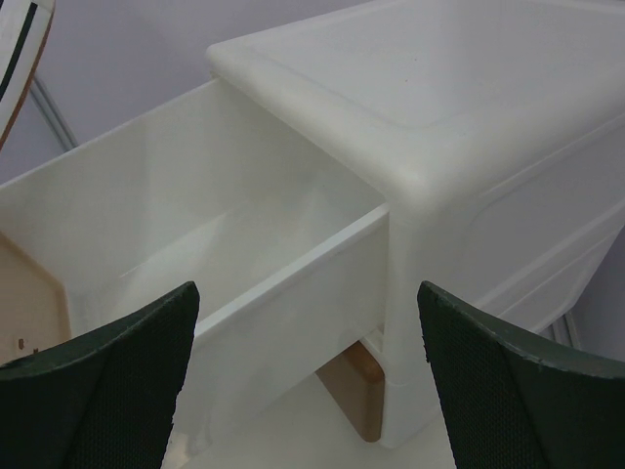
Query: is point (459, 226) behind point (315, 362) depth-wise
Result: no
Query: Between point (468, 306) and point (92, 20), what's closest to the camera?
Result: point (468, 306)
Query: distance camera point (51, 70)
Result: 88.5cm
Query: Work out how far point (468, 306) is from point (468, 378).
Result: 2.3cm
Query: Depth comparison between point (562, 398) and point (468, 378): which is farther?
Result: point (468, 378)
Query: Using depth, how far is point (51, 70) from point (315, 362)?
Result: 96.9cm
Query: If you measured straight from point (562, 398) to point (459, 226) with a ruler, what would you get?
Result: 18.1cm
